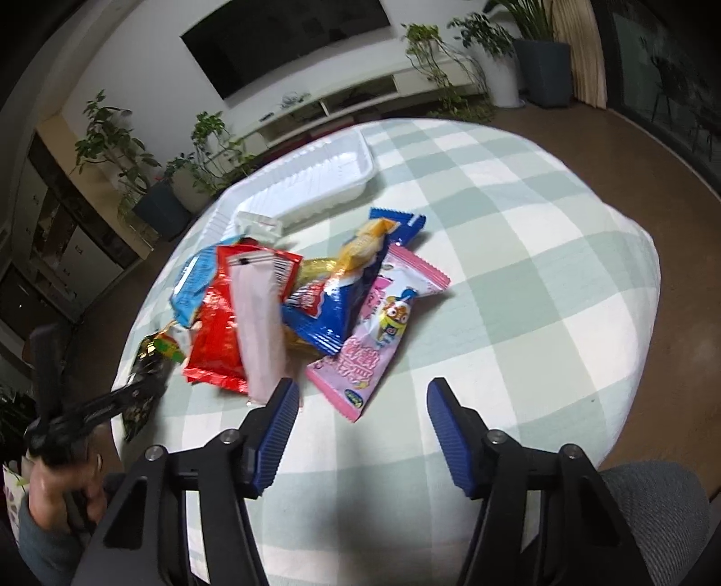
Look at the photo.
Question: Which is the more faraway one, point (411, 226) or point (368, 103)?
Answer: point (368, 103)

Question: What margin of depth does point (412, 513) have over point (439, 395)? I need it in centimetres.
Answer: 2.2 cm

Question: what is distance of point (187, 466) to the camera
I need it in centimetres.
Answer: 6.2 cm

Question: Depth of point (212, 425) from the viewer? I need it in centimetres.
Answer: 19.7 cm

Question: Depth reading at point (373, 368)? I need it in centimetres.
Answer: 16.3 cm

